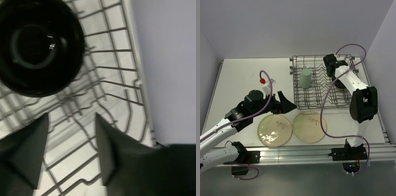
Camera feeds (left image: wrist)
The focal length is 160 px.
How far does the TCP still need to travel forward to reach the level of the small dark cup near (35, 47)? 10.8 centimeters.
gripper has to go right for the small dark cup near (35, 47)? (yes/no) no
